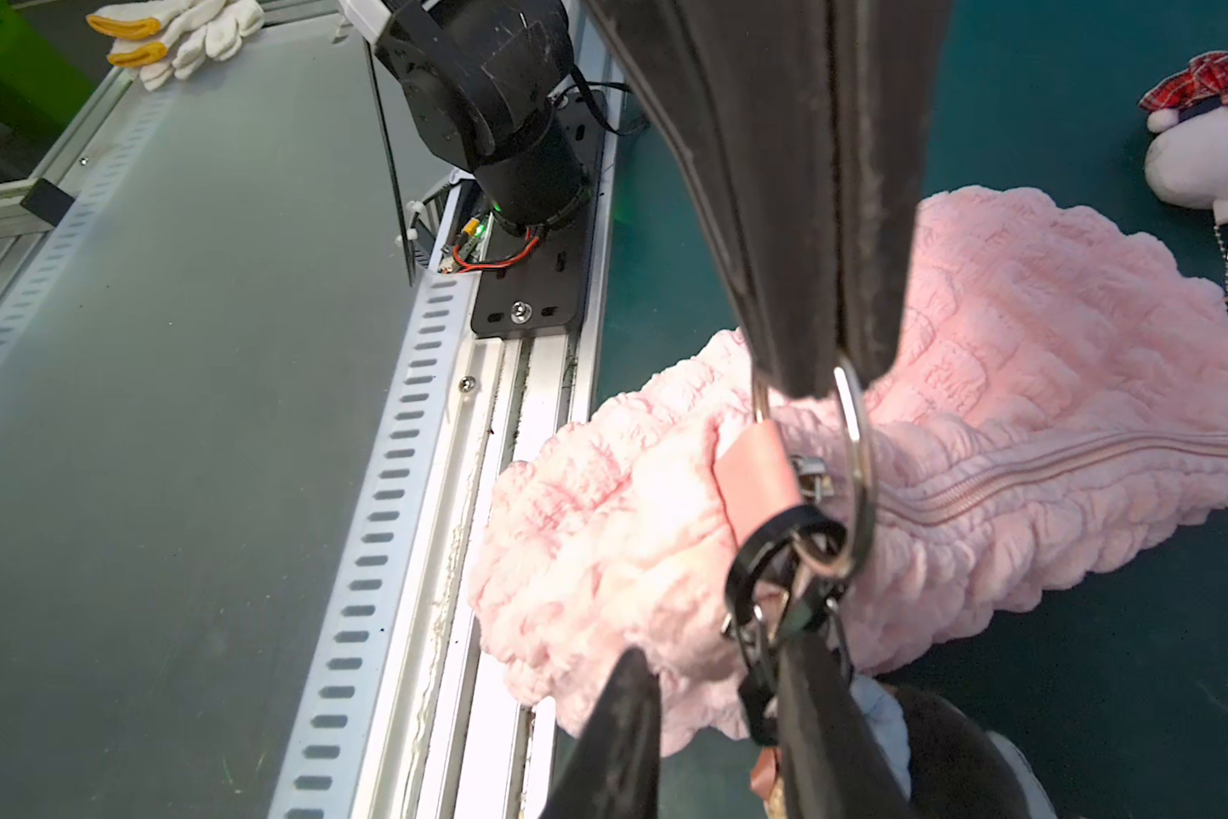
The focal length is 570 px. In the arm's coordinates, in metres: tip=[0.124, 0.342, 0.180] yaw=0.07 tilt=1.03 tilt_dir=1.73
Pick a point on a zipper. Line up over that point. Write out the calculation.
Zipper: pixel (964, 495)
Spot straight below the gripper: (736, 700)
Offset right in the picture ≈ 0.064 m
Offset up in the picture ≈ 0.053 m
Picture right, in the arm's axes = (cos(yaw), sin(yaw)) = (cos(0.07), sin(0.07)) = (0.998, 0.070)
Picture up, in the arm's axes = (-sin(yaw), cos(yaw)) = (-0.070, 0.998)
Move = offset right × picture right + offset up × picture up = 0.064 × (0.998, 0.070) + 0.053 × (-0.070, 0.998) = (0.060, 0.057) m
Goal = tip + move = (0.124, 0.342) + (0.060, 0.057) = (0.184, 0.399) m
Distance to move = √(0.060² + 0.057²) = 0.083 m
Lined up before moving (within 0.02 m)? 0.083 ≥ 0.02, so no
